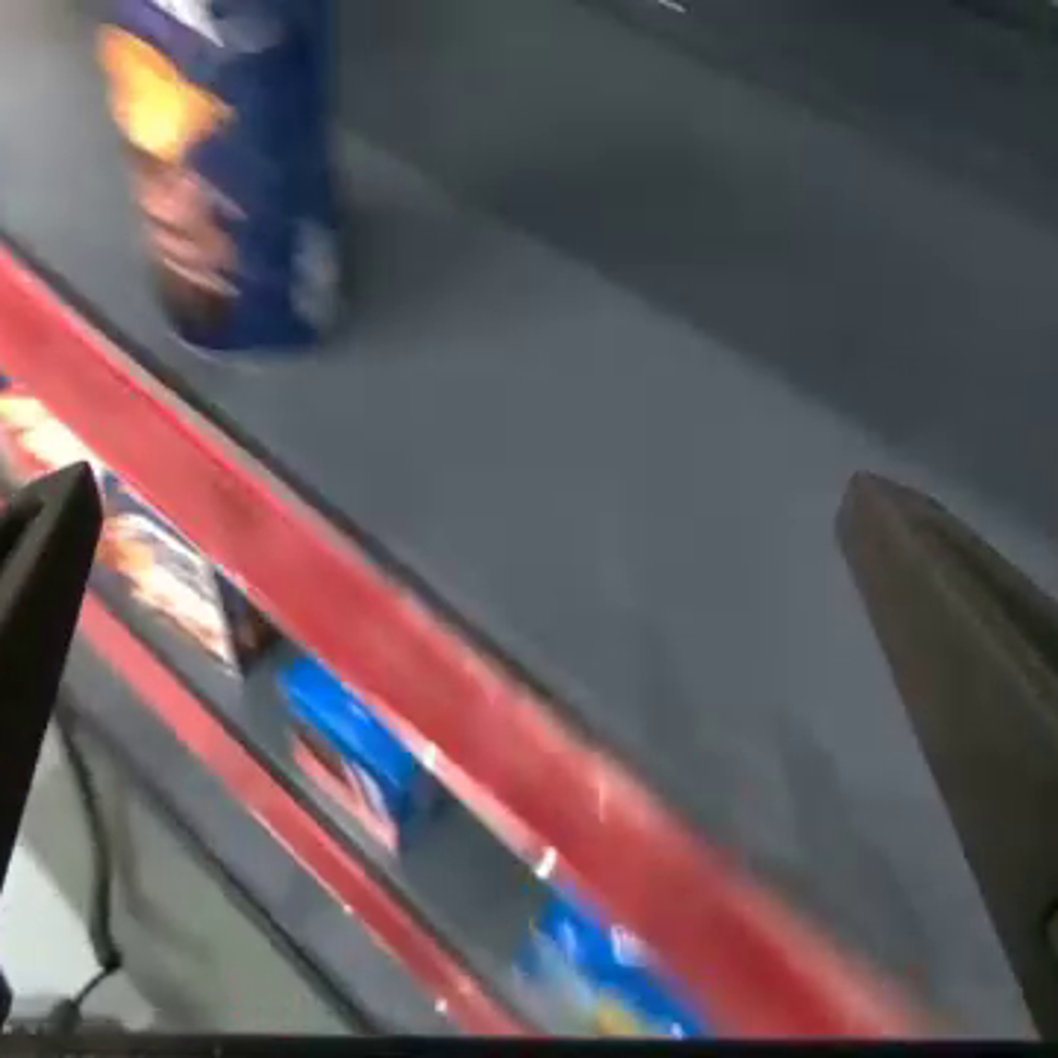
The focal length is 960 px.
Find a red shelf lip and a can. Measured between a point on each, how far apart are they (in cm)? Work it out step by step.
Red shelf lip: at (747, 956), depth ~ 23.9 cm
Can: at (218, 69), depth ~ 25.1 cm
Offset across the image ~ 26.5 cm
Depth offset = 25.1 - 23.9 = 1.2 cm
Total distance = sqrt(offset across the image**2 + depth offset**2) = sqrt(26.5**2 + 1.2**2) = 26.5 cm
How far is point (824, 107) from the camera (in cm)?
41.4
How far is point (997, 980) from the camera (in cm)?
22.4
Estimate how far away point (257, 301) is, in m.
0.313
